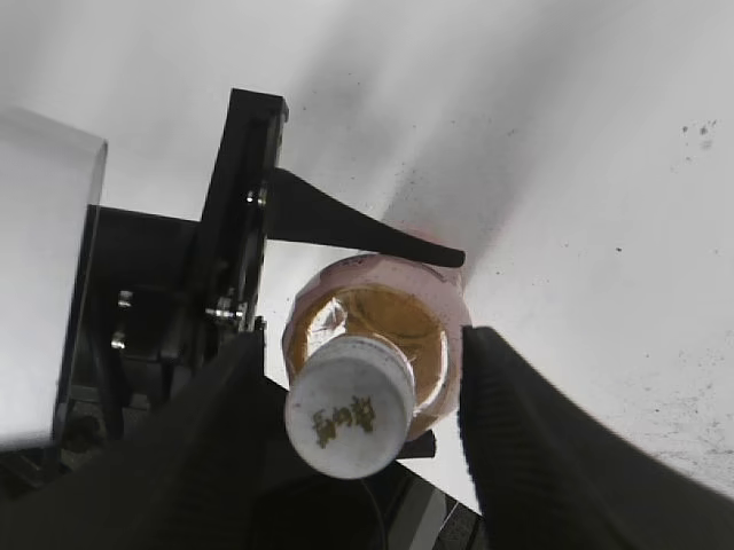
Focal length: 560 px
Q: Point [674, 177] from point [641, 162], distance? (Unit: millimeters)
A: 19
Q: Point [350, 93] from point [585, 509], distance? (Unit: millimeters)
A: 299
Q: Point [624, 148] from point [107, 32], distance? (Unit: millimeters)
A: 315
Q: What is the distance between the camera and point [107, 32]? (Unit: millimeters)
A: 351
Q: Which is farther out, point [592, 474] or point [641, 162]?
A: point [641, 162]
